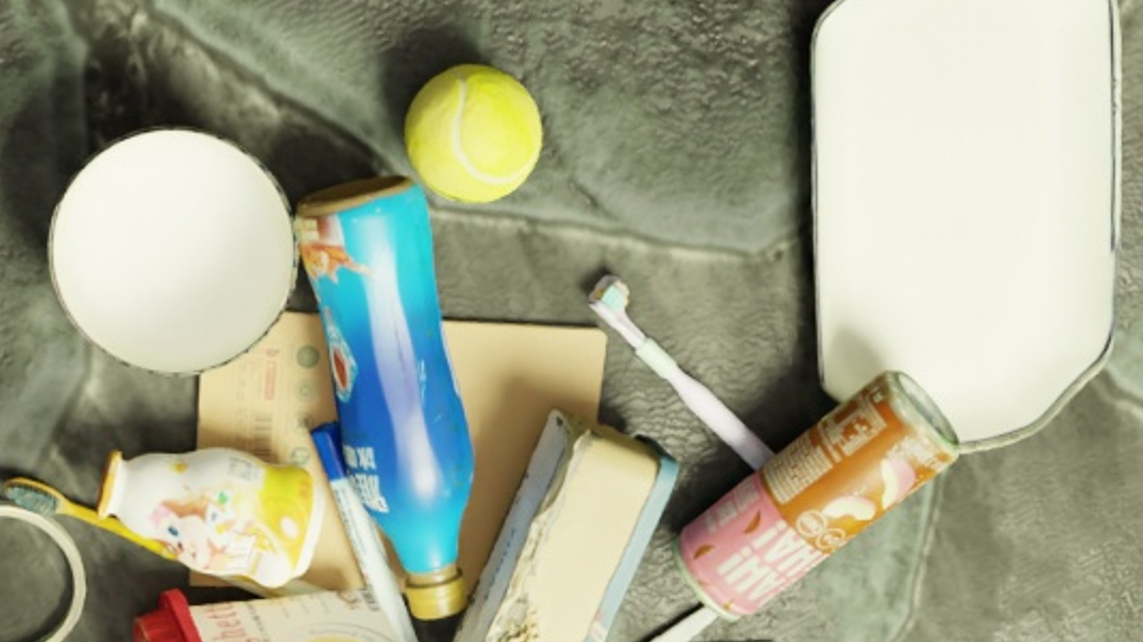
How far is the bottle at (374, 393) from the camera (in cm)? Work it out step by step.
Endpoints: (355, 181), (441, 617)
Physical size ≈ 22.0 cm
Size in the image = √((441 − 355)² + (617 − 181)²) = 444 px
Focal length ≈ 1960 px
Depth = focal length × physical size ÷ size in the image = 1960 × 22.0 ÷ 444 = 97.1 cm
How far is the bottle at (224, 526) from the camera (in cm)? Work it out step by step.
Endpoints: (104, 481), (318, 537)
Physical size ≈ 11.0 cm
Size in the image = √((318 − 104)² + (537 − 481)²) = 221 px
Depth = focal length × physical size ÷ size in the image = 1960 × 11.0 ÷ 221 = 97.6 cm
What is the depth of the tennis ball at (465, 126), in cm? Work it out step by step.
Endpoints: (403, 133), (543, 133)
Physical size ≈ 6.8 cm
Size in the image = 543 − 403 = 140 px
Depth = focal length × physical size ÷ size in the image = 1960 × 6.8 ÷ 140 = 95.2 cm
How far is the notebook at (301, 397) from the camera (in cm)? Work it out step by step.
Endpoints: (195, 412), (599, 412)
Physical size ≈ 21.0 cm
Size in the image = 599 − 195 = 404 px
Depth = focal length × physical size ÷ size in the image = 1960 × 21.0 ÷ 404 = 101.9 cm
